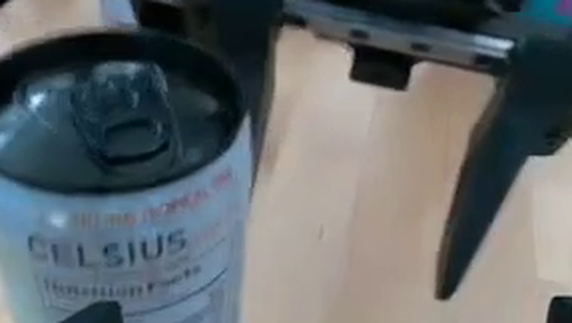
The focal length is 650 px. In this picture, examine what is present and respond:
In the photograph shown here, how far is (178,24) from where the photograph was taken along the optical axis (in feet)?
0.756

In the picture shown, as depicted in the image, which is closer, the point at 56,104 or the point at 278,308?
the point at 56,104

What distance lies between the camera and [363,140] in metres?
0.386

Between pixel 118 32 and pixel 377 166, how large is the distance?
239mm

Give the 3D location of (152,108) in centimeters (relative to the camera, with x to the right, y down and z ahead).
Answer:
(-2.7, -1.0, 13.2)

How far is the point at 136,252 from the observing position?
0.121 metres

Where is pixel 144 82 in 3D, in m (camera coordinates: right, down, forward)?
(-0.030, -0.017, 0.140)

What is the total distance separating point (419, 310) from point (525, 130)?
0.414 feet

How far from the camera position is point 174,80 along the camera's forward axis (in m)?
0.144

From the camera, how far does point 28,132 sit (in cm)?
12.6

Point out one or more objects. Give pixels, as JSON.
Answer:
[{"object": "can", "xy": [108, 288]}]

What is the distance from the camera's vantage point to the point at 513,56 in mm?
196

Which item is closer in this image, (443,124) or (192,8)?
(192,8)

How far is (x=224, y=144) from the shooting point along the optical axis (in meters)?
0.128

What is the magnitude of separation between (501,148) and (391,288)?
127 millimetres

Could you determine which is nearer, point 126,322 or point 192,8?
point 126,322

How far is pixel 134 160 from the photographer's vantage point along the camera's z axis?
4.80 inches

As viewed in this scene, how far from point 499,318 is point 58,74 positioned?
0.741 ft
